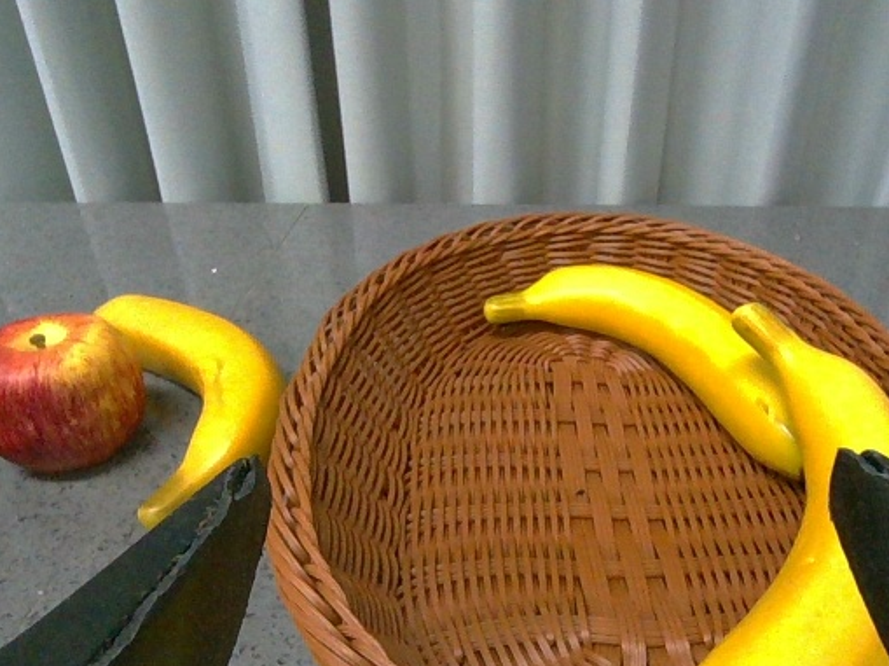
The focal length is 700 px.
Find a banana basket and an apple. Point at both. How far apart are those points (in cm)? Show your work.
Banana basket: pixel (519, 528), depth: about 28.2 cm
Apple: pixel (49, 385), depth: about 29.7 cm
Gap across the image: about 20.9 cm
Depth gap = 29.7 - 28.2 = 1.5 cm
Total distance = sqrt(gap across the image^2 + depth gap^2) = sqrt(20.9^2 + 1.5^2) = 21.0 cm
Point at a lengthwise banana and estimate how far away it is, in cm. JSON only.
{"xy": [804, 663], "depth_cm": 18.0}
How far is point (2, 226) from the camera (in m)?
0.588
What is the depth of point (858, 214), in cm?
60.7
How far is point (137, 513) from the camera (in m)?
0.303
